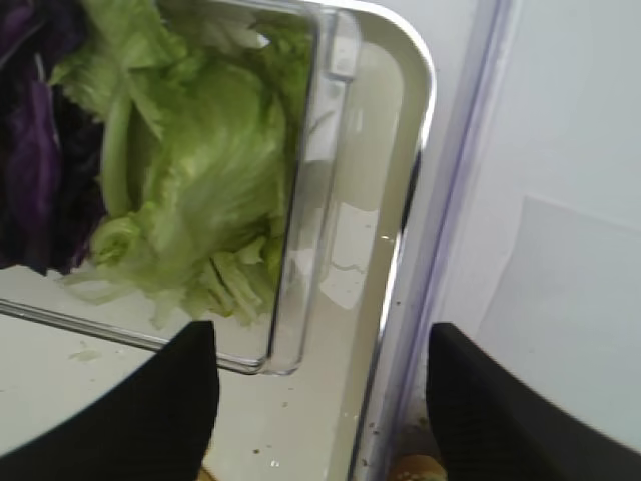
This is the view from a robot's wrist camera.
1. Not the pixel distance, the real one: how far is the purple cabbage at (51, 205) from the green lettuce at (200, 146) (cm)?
Roughly 7.6 centimeters in a straight line.
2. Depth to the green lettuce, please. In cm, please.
That's 16.9 centimeters.
